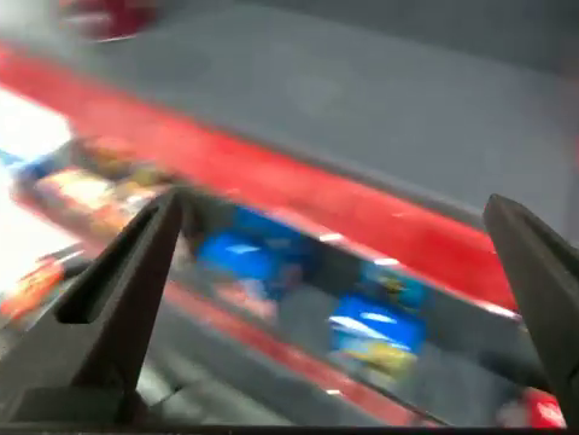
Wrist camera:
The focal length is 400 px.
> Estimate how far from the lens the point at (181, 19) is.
Around 327 mm.
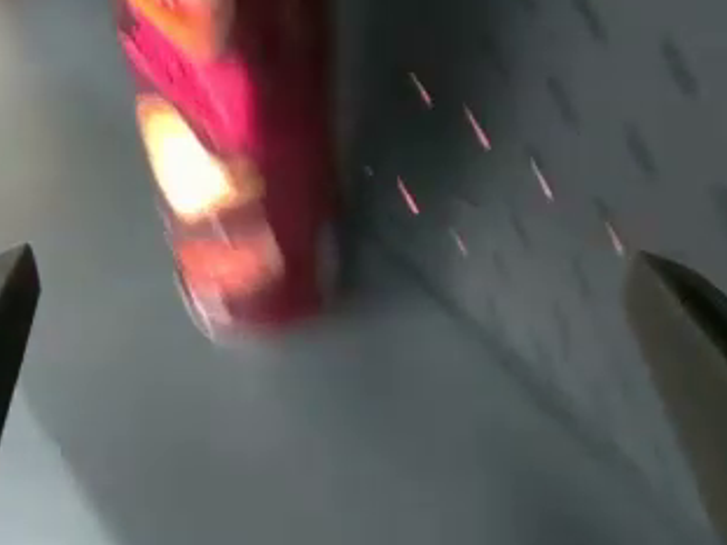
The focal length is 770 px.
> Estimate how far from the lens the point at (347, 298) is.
Around 322 mm.
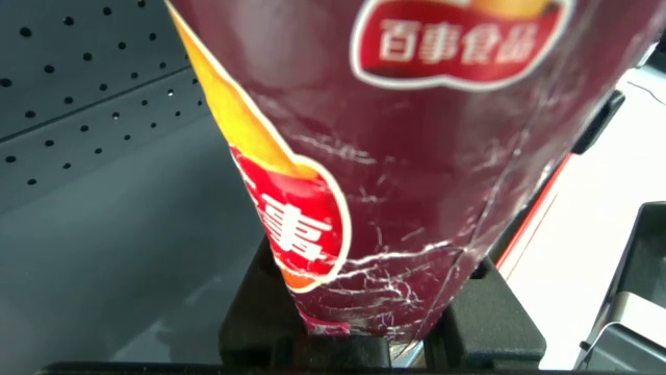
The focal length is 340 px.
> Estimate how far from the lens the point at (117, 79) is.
Around 267 mm.
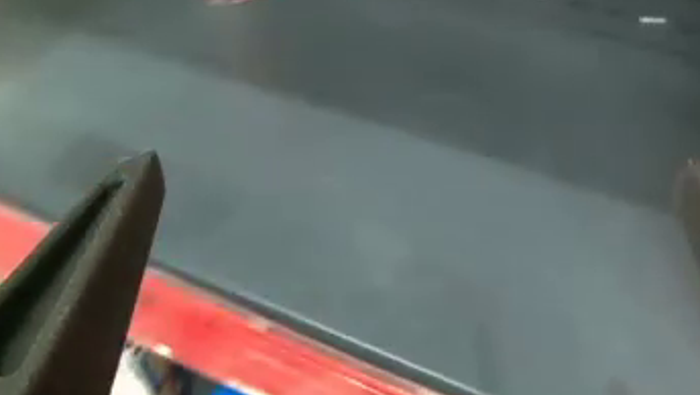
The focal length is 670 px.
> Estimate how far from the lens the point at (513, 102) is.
Around 398 mm.
